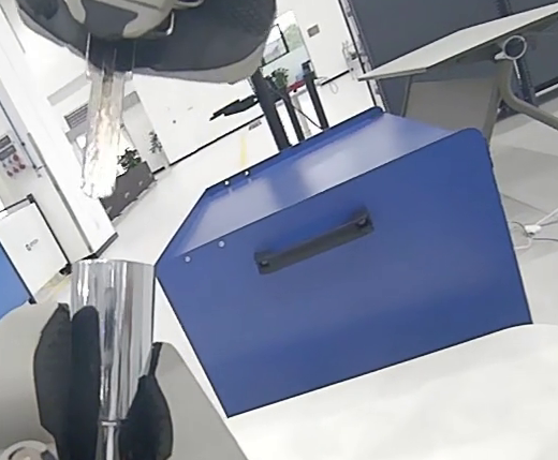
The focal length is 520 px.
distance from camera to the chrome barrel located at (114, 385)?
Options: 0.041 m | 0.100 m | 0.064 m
0.100 m
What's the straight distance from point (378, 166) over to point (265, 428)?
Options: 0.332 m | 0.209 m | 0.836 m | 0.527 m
0.332 m
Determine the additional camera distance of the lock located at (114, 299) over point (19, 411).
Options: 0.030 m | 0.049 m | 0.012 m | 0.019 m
0.030 m
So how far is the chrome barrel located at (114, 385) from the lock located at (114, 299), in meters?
0.020 m.
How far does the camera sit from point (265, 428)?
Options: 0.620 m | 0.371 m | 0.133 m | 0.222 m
0.620 m
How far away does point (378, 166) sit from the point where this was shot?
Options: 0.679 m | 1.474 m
0.679 m
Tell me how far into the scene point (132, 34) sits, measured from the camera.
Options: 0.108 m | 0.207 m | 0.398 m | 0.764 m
0.108 m
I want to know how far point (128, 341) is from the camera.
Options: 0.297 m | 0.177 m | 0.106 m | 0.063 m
0.106 m
